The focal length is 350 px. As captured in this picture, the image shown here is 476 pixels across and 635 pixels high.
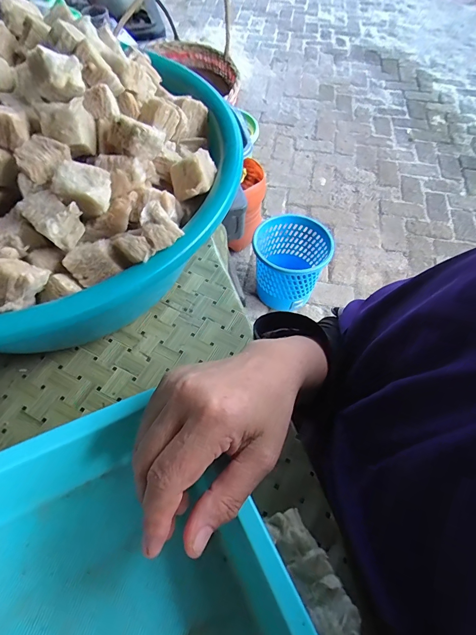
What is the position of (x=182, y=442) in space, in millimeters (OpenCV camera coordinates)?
(-27, 61, 173)

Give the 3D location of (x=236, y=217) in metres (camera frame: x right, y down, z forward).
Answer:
(-0.004, -0.210, 0.736)

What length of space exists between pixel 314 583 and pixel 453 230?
175.7 centimetres

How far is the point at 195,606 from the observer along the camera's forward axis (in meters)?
0.21

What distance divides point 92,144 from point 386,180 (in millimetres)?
1807

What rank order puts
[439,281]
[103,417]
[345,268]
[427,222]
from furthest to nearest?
[427,222] > [345,268] > [439,281] > [103,417]

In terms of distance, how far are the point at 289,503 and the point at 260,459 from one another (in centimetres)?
9.4

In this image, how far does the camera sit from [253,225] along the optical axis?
1.35m

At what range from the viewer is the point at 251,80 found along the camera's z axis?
2060 mm

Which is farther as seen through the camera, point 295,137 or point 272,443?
point 295,137

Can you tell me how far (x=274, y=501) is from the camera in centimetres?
26.2

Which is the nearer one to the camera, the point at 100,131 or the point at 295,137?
the point at 100,131

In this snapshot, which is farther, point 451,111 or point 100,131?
point 451,111

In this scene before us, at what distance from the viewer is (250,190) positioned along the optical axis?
4.075ft

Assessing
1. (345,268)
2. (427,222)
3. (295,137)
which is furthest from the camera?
(295,137)

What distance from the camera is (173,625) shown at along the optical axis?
204mm

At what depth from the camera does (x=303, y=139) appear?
1841mm

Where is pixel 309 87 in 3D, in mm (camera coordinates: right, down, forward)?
(422, -1365, 2081)

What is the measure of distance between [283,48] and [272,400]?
9.066ft

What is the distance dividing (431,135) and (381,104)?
14.52 inches

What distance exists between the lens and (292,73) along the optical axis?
217.4cm

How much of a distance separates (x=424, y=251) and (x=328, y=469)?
1.48 metres

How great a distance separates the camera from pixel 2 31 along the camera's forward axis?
25.8 centimetres
